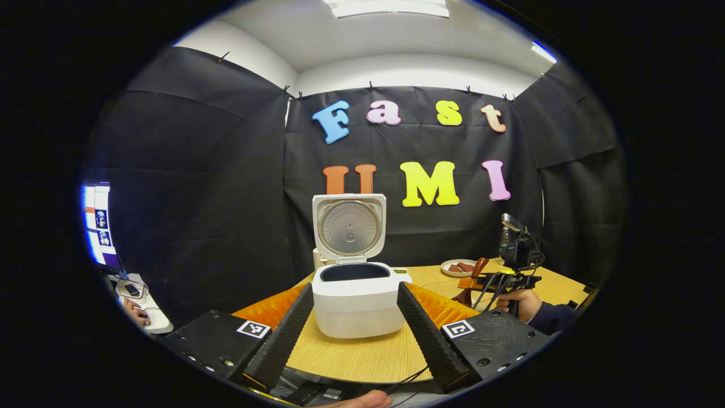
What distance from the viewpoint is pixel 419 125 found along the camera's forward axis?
1014 millimetres

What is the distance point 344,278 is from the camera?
0.53 m

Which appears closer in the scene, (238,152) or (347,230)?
(347,230)

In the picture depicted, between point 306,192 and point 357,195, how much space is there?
2.024ft

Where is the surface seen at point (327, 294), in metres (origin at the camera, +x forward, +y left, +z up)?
(0.293, 0.062, -0.183)

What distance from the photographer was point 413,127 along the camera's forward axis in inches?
40.15

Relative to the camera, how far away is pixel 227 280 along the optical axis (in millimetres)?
631

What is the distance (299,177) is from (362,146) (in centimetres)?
45.2

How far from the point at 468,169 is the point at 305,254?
118.6 centimetres

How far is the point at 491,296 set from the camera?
15.99 inches

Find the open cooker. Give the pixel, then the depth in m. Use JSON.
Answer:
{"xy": [356, 298], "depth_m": 0.293}

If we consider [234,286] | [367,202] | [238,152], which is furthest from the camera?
[238,152]

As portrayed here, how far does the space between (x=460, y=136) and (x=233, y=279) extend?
161.4cm

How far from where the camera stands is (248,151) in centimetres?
80.7

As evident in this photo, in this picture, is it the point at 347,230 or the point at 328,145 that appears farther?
the point at 328,145

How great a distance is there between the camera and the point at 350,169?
42.12 inches

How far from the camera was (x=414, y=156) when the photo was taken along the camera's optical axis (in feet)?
3.35

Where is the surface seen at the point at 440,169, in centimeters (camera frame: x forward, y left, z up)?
(99.0, -47.8, 25.7)
